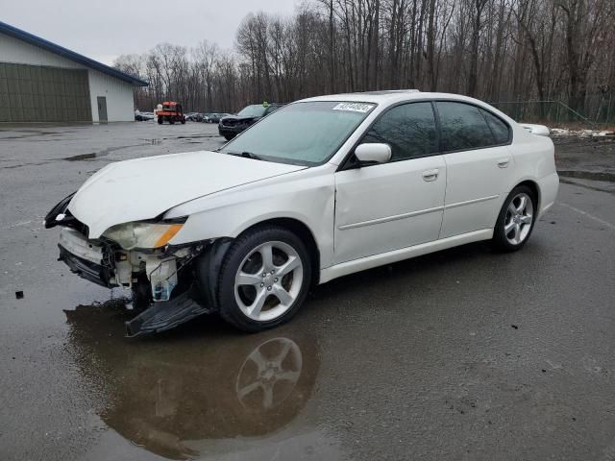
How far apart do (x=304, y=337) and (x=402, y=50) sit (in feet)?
161

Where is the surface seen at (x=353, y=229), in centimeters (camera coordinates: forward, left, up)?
(388, -35, 1)

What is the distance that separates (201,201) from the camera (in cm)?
320

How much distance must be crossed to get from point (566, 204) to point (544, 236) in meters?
2.33

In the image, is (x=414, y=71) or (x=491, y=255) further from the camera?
(x=414, y=71)

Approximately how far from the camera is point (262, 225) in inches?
136

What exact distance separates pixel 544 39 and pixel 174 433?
45847mm

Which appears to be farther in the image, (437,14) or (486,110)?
(437,14)

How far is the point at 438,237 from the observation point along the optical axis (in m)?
4.56

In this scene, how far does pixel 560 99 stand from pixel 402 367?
34299 millimetres

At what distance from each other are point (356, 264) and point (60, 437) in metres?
2.34

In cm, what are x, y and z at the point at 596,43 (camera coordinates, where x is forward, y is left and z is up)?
(3247, -1862, 1205)

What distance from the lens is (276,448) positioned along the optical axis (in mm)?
2373

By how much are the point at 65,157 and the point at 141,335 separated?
497 inches

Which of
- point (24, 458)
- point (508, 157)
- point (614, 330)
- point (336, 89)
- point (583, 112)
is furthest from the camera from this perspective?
point (336, 89)

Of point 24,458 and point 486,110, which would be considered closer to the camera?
point 24,458

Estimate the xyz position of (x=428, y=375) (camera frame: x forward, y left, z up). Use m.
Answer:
(3.03, -0.73, -0.87)

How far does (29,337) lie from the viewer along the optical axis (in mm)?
3420

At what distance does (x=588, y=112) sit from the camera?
28641mm

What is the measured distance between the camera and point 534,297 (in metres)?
4.20

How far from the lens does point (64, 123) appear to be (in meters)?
42.5

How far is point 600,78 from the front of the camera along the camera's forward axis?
111 ft

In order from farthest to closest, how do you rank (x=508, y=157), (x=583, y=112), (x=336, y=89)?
(x=336, y=89) > (x=583, y=112) > (x=508, y=157)
